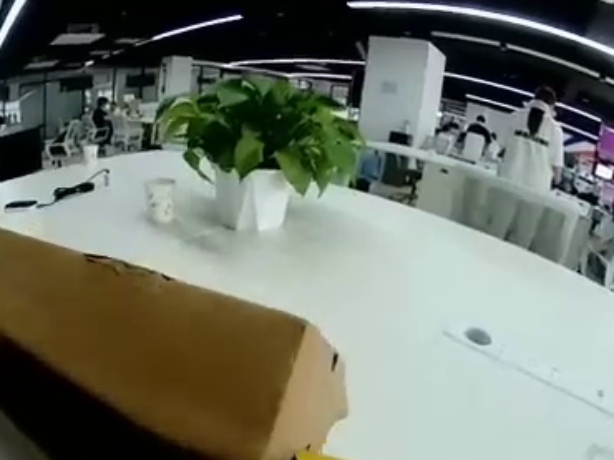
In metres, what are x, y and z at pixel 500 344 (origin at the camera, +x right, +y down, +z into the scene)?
(0.268, 0.145, 0.409)

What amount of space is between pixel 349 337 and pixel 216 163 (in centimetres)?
39.8

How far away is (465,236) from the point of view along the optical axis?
2.813 feet

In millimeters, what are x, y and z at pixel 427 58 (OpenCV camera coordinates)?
(1940, -2822, 4963)

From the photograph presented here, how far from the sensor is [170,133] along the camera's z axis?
0.602 metres

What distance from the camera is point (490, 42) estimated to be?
4.502 metres

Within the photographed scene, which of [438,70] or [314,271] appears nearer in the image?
[314,271]

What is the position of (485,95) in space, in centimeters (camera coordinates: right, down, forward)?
(358.5, -284.2, 608.7)

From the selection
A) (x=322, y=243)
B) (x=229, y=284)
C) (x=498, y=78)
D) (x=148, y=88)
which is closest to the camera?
(x=229, y=284)

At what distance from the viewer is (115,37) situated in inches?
194.10

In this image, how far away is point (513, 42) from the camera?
417.8 cm

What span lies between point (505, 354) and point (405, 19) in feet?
18.411

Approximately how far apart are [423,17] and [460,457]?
5.660 metres

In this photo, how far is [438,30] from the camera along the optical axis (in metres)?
4.718

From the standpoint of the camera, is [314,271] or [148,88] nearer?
[314,271]

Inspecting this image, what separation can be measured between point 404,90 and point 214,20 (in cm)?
320.3

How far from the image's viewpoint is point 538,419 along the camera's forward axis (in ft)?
0.906

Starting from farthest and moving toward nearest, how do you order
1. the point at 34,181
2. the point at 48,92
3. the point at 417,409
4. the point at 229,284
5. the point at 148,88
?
1. the point at 148,88
2. the point at 48,92
3. the point at 34,181
4. the point at 229,284
5. the point at 417,409

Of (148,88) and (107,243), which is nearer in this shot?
(107,243)

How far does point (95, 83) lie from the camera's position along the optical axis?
212.26 inches

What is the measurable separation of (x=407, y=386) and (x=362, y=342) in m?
0.079

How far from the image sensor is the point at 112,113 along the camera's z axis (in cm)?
510.3

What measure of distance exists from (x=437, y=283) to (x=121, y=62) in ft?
23.840
